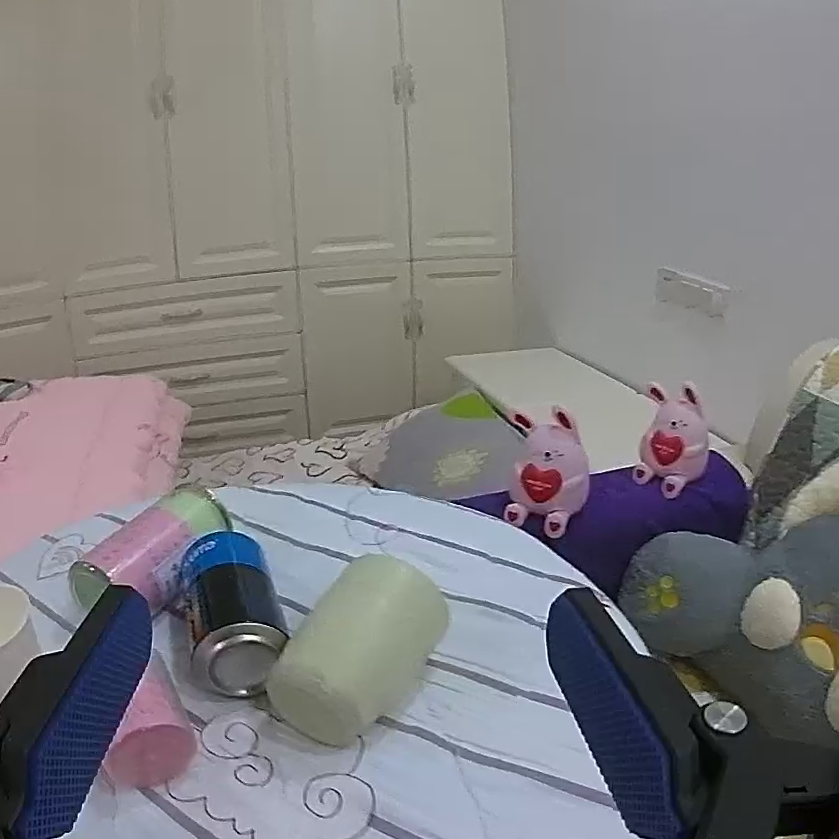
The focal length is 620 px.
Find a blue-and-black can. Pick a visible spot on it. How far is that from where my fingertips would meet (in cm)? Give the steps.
Where the fingertips would meet: pixel (352, 606), depth ~ 12.9 cm
Blue-and-black can: pixel (232, 614), depth ~ 35.5 cm
Forward = object depth - fingertip depth = 35.5 - 12.9 = 22.6 cm
Right of the fingertips ~ -7.0 cm
Down from the fingertips ~ 7.0 cm
Distance = sqrt(forward**2 + right**2 + down**2) = sqrt(22.6**2 + (-7.0)**2 + 7.0**2) = 24.7 cm
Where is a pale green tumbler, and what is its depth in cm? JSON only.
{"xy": [354, 659], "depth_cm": 32.1}
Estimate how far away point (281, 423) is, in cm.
216.9
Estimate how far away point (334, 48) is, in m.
1.744
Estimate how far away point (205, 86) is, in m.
1.714
